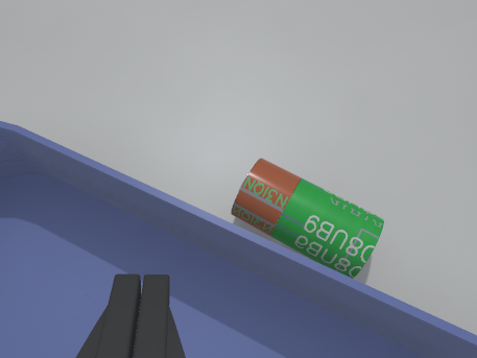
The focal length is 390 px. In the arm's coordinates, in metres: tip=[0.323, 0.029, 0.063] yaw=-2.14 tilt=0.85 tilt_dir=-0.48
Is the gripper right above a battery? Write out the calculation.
Battery: pixel (307, 218)
Going straight down, the gripper lands at: (164, 304)
Gap right in the picture ≈ 0.053 m
Gap up in the picture ≈ 0.027 m
Picture right, in the arm's axes = (cos(yaw), sin(yaw)) = (cos(-2.14), sin(-2.14)) = (-0.539, -0.842)
Picture up, in the arm's axes = (-sin(yaw), cos(yaw)) = (0.842, -0.539)
Move = gap right · picture right + gap up · picture up = 0.053 · (-0.539, -0.842) + 0.027 · (0.842, -0.539) = (-0.006, -0.059) m
Target = tip + move = (0.323, 0.029) + (-0.006, -0.059) = (0.317, -0.030) m
Distance to move = √((-0.006)² + (-0.059)²) = 0.059 m
Lined up (within 0.02 m)? 0.059 ≥ 0.02, so no
